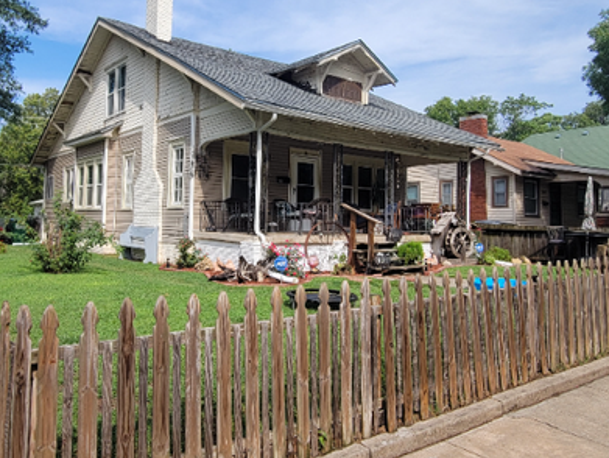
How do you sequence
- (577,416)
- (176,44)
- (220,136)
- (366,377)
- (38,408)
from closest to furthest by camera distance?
(38,408), (366,377), (577,416), (220,136), (176,44)

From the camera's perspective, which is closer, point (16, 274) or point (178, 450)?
point (178, 450)

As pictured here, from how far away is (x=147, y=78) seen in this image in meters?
15.9

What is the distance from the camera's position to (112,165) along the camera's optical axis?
57.5 ft

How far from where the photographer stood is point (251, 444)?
10.8 ft

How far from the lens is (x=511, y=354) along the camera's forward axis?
526 cm

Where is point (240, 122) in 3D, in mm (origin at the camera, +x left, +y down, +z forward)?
(1534, -2540, 12346)

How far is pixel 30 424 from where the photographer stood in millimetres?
2672

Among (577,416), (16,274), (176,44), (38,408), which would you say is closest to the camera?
(38,408)

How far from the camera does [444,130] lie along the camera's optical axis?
17152mm

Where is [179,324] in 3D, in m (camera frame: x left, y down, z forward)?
(1.53, 1.16, 6.45)

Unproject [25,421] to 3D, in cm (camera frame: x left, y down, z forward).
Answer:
(143, 98, 267)

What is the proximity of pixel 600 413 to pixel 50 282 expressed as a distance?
858cm

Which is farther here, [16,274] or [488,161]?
[488,161]

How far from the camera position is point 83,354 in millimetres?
2714

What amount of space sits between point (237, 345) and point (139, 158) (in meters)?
14.1

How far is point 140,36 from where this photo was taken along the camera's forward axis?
15.3m

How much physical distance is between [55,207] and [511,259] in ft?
40.4

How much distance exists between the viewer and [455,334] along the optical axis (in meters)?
4.67

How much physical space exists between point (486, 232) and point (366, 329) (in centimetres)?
1409

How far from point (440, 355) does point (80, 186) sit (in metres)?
18.5

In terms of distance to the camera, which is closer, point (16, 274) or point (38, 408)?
point (38, 408)

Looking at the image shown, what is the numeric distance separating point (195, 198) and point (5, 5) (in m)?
11.1
